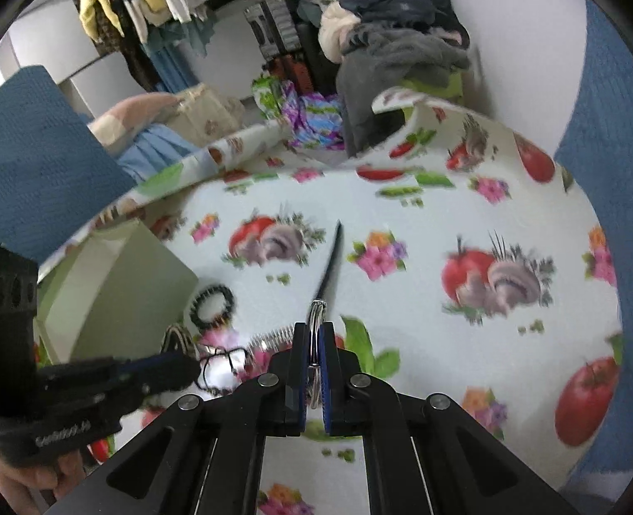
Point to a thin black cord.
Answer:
[218, 370]

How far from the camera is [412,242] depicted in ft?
0.788

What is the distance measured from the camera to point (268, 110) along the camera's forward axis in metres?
1.223

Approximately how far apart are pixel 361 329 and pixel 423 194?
16.7 cm

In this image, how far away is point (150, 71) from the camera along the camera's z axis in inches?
43.48

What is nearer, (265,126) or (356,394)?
(356,394)

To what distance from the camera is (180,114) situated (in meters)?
0.561

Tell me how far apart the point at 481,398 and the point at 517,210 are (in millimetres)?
198

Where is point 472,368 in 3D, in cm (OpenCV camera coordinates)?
(12.3, 8.6, 16.1)

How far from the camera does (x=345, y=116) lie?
2.430 feet

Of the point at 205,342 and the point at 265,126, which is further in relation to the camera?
the point at 265,126

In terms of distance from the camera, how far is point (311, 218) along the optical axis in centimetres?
29.1

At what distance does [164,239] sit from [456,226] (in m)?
0.421

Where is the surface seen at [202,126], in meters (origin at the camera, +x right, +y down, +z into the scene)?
(-0.343, -0.400, 0.649)

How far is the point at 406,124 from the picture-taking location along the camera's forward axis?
52.9 centimetres

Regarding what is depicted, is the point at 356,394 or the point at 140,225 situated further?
the point at 140,225

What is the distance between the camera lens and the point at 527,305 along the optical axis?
16.3cm

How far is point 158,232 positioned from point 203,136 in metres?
0.419
